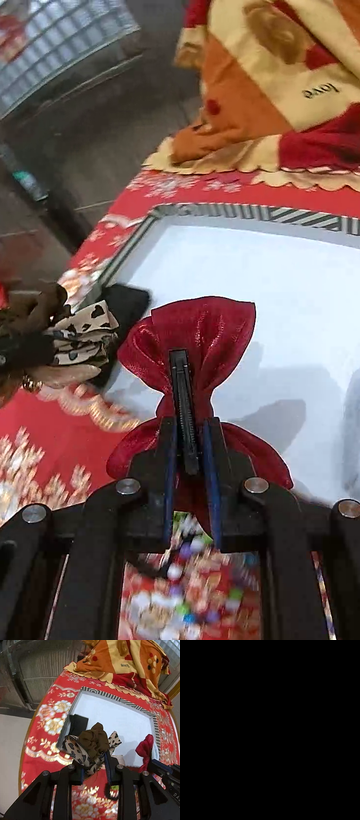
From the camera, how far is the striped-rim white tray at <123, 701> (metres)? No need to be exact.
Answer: roughly 0.29 m
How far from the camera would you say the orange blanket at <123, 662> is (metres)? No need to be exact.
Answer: roughly 0.35 m
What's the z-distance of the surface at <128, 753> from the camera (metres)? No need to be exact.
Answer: roughly 0.24 m
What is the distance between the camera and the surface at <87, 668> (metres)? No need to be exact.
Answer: roughly 0.37 m
